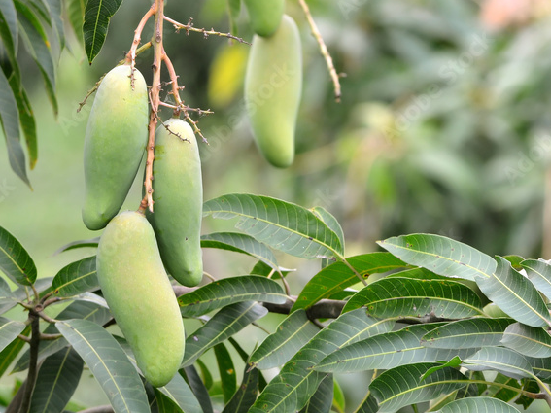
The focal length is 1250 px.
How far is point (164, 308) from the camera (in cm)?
90.4
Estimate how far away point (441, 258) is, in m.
0.999
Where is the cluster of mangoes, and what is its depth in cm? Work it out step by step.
Position in the image: (134, 231)
Opposite edges: (125, 65), (160, 386)
Apparent span = √((160 - 125)² + (386 - 65)²) = 323 px
Real span ≈ 23.6 cm
Distance from the camera = focal length · real span / apparent span = 1250 · 23.6 / 323 = 91.3 cm
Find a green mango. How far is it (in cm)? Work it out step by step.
Position in the image: (142, 296)
Opposite edges: (117, 215), (167, 382)
Apparent span = √((167 - 117)² + (382 - 215)²) = 174 px
Real span ≈ 12.6 cm
Distance from the camera = focal length · real span / apparent span = 1250 · 12.6 / 174 = 90.5 cm
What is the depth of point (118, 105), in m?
0.909
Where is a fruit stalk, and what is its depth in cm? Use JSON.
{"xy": [155, 6], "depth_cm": 91.0}
